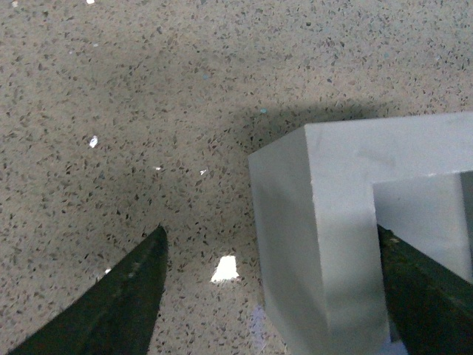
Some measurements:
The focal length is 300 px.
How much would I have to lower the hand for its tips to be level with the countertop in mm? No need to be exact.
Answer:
59
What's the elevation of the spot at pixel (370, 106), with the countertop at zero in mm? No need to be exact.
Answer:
0
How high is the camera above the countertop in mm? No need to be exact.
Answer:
158
